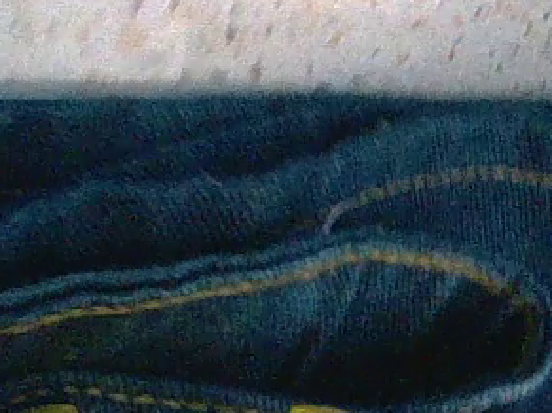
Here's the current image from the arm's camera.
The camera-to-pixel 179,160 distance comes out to 10.9cm.
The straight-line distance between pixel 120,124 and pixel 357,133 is 4.8cm.
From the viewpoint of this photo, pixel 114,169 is 10.3cm away.
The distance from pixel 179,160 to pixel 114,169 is 1.1cm.
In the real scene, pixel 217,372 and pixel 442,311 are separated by 5.4cm, point to point.
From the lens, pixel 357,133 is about 13.4cm away.
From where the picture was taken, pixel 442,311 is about 15.2cm away.
